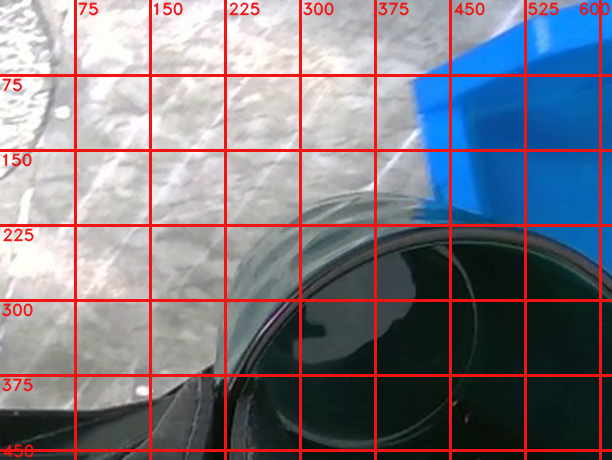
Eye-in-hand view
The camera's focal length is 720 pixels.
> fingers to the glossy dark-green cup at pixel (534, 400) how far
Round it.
The gap is 0.08 m.
